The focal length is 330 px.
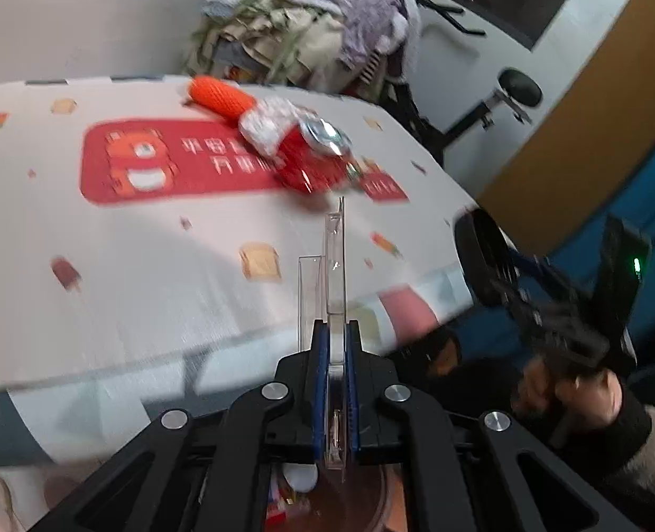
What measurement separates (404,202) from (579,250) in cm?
63.6

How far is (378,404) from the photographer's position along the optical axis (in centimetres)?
8.2

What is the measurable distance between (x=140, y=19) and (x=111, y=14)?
11.6cm

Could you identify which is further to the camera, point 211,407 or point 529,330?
point 211,407

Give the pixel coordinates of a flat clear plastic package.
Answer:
(332, 274)

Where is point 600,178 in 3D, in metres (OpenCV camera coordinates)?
(0.782, -0.236, 0.661)

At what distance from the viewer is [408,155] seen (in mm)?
673

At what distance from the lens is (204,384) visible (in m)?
0.237

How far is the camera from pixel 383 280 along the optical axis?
0.396m

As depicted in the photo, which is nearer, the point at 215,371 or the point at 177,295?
the point at 215,371

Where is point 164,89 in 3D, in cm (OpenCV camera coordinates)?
(-28.8, -30.4, 45.7)

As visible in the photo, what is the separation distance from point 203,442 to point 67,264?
263 mm

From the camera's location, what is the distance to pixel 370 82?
980mm

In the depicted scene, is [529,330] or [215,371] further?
[215,371]

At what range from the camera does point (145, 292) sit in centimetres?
25.5

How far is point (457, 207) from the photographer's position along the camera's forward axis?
0.617 m

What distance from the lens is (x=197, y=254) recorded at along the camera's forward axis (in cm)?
30.4

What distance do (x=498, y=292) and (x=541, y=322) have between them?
40mm
